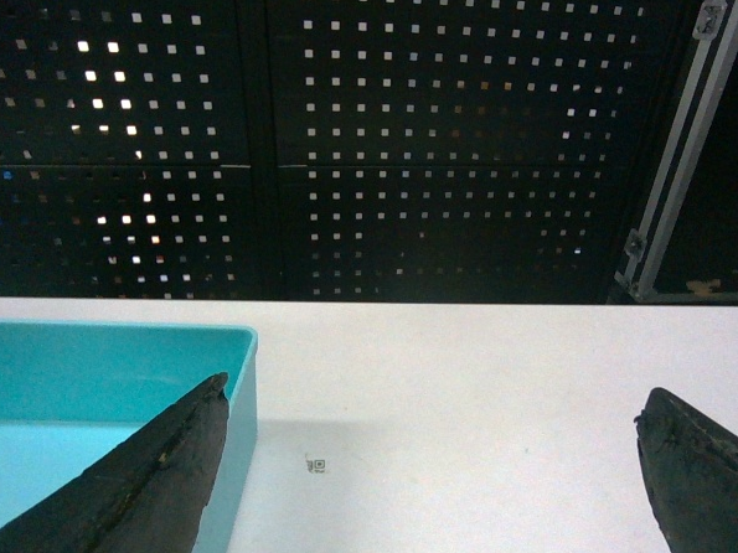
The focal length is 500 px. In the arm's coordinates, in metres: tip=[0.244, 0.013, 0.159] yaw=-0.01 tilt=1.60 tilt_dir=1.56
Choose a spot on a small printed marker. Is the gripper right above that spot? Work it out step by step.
Small printed marker: pixel (316, 466)
Going straight down, the gripper lands: below the picture
Offset right in the picture ≈ -0.066 m
Offset up in the picture ≈ 0.194 m
Picture right, in the arm's axes = (cos(yaw), sin(yaw)) = (cos(-0.01), sin(-0.01)) = (1.000, -0.010)
Picture up, in the arm's axes = (-sin(yaw), cos(yaw)) = (0.010, 1.000)
Move = offset right × picture right + offset up × picture up = -0.066 × (1.000, -0.010) + 0.194 × (0.010, 1.000) = (-0.064, 0.195) m
Target = tip + move = (0.244, 0.013) + (-0.064, 0.195) = (0.180, 0.208) m
Length of the move = √((-0.064)² + 0.195²) = 0.205 m
Lined up (within 0.02 m)? 0.205 ≥ 0.02, so no
